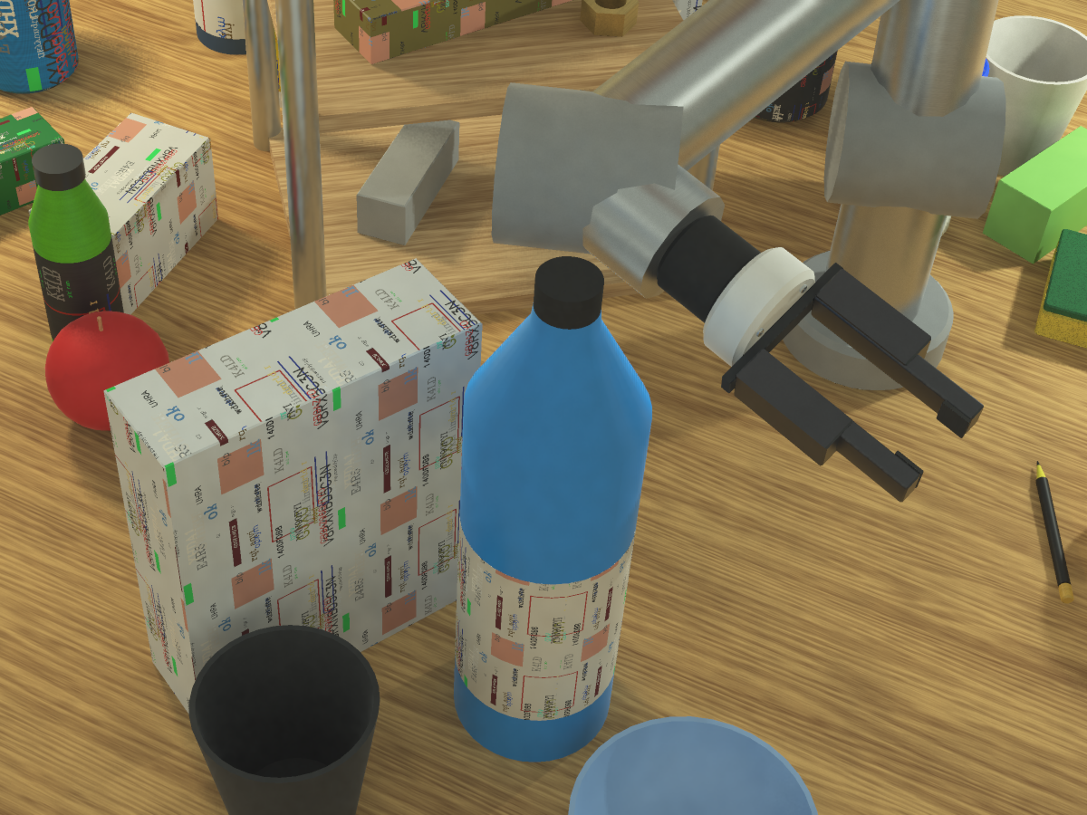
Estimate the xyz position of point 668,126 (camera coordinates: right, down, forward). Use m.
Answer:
(0.066, -0.148, 0.893)

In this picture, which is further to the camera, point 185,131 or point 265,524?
point 185,131

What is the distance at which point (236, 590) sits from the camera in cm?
86.0

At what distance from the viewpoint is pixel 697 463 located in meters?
1.088

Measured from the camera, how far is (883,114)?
101.9 cm

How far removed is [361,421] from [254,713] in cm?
16.9

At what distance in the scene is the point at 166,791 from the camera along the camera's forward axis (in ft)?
2.951

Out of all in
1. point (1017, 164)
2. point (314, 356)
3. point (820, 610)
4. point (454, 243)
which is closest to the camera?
point (314, 356)

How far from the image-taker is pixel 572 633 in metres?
0.846

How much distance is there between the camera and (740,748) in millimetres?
907

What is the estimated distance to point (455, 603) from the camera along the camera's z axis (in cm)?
99.8

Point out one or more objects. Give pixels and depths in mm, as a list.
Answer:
- cup (1034,100): 1255 mm
- pen (1053,537): 1051 mm

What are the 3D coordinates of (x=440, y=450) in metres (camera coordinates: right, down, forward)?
(-0.054, 0.023, 0.894)

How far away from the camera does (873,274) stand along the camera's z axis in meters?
1.100

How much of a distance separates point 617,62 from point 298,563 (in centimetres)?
40.3

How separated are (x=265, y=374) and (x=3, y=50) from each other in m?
0.603

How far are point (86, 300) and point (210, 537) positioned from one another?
0.312 m

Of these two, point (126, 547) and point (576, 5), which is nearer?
point (126, 547)
